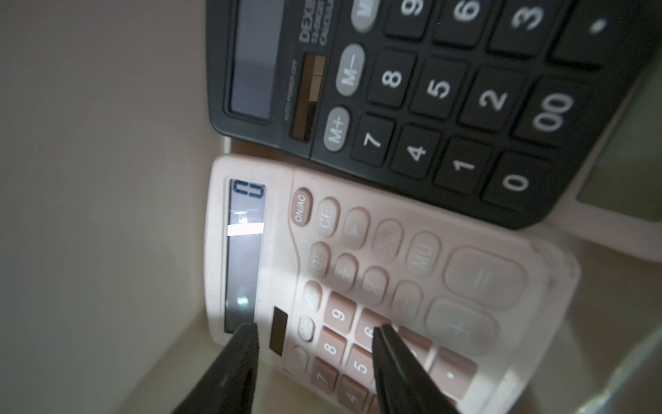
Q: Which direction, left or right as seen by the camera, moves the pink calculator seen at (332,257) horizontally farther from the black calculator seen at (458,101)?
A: left
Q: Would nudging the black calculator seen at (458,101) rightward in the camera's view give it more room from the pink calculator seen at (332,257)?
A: yes
